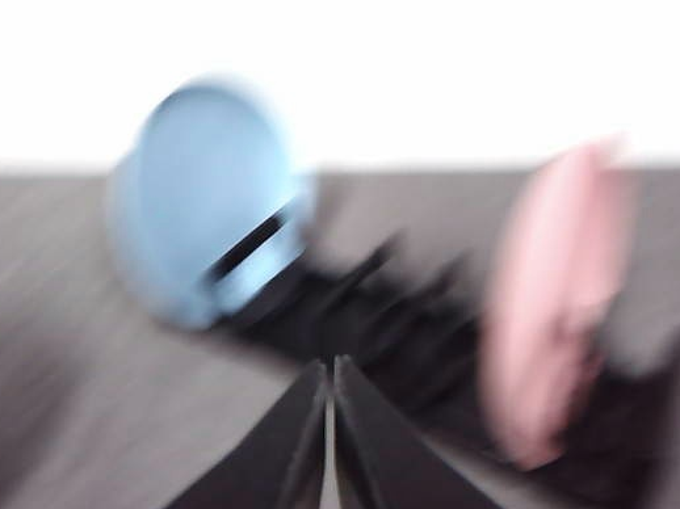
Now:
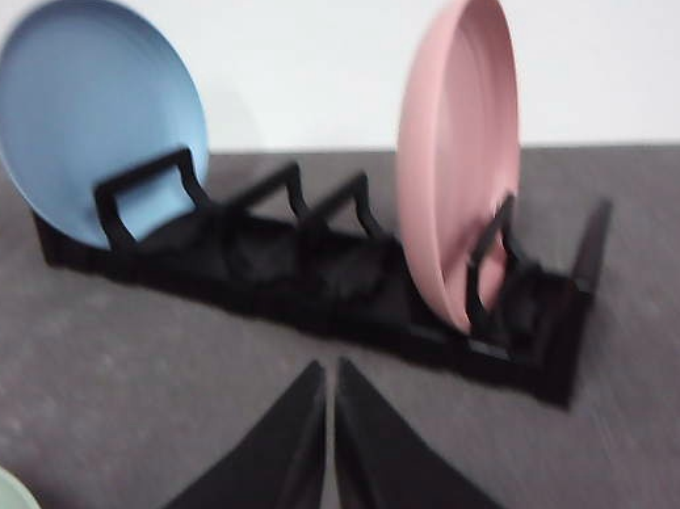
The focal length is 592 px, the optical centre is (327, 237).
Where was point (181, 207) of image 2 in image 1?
[279, 269]
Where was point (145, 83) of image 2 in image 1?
[244, 157]
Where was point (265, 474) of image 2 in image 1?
on the gripper
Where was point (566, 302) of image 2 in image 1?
[647, 462]
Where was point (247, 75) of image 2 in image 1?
[333, 104]
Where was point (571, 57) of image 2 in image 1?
[672, 85]
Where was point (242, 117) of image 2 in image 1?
[327, 142]
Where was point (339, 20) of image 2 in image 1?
[426, 52]
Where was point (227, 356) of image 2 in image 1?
hidden
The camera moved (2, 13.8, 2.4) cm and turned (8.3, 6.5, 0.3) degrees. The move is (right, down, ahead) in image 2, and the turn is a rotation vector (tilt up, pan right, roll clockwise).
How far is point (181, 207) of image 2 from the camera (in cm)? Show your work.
Same point in image 1: (279, 269)
Lens distortion: small
With the camera's turn undone = (279, 269) rotated by (-8.3, -6.5, -0.3) degrees = (209, 358)
Parallax in y = 358 − 207 = 151 px
Pixels from centre = 358 − 237 = 121 px
Depth = (focal length × move down − pixels from centre × move ahead) / parallax = (592 × 13.8 − 121 × 2.4) / 151 = (8169.6 − 290.4) / 151 = 7879.2 / 151 = 52.2 cm
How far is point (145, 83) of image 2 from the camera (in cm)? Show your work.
Same point in image 1: (244, 157)
Lens distortion: small
With the camera's turn undone = (244, 157) rotated by (-8.3, -6.5, -0.3) degrees = (175, 243)
Parallax in y = 243 − 83 = 160 px
Pixels from centre = 243 − 237 = 6 px
Depth = (focal length × move down − pixels from centre × move ahead) / parallax = (592 × 13.8 − 6 × 2.4) / 160 = (8169.6 − 14.4) / 160 = 8155.2 / 160 = 51.0 cm
